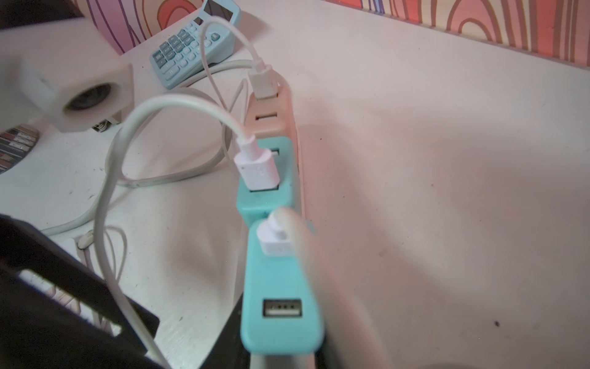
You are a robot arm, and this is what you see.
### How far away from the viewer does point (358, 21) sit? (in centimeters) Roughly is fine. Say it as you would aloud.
twenty-nine centimetres

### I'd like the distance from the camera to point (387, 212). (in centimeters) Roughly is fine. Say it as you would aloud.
fifteen centimetres

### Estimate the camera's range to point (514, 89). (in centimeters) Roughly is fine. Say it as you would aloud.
eighteen centimetres

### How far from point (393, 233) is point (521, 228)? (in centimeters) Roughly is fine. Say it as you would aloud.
seven centimetres

